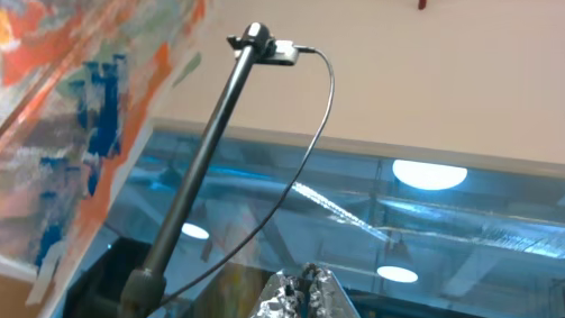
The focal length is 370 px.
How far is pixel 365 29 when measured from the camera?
1675 millimetres

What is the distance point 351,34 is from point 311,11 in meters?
0.270

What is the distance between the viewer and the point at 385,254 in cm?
129.4

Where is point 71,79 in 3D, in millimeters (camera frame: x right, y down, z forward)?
(-715, -270, 1255)

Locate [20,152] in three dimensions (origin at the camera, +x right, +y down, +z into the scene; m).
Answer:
(-0.791, -0.020, 1.117)

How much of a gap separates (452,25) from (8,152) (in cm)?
170.8

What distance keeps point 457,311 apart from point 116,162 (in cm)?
137.0

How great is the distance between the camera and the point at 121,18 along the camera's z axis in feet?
4.700

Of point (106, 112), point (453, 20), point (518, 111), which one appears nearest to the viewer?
point (518, 111)

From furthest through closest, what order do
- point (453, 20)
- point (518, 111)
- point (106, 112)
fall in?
point (453, 20) > point (106, 112) > point (518, 111)

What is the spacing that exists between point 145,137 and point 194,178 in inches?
54.34

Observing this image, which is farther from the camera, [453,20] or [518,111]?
[453,20]

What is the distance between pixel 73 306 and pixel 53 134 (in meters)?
0.584

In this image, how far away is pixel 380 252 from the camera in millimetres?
1301

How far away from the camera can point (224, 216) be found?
1.423 m

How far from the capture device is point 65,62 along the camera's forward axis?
48.47 inches

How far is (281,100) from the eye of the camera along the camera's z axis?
5.193 feet

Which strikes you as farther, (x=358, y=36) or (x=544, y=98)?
(x=358, y=36)

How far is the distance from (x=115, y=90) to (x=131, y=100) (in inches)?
3.88

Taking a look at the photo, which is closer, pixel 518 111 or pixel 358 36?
pixel 518 111

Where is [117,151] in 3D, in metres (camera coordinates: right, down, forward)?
(-0.666, -0.031, 1.488)

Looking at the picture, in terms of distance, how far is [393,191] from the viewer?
1396mm

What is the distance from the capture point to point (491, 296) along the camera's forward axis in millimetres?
1151
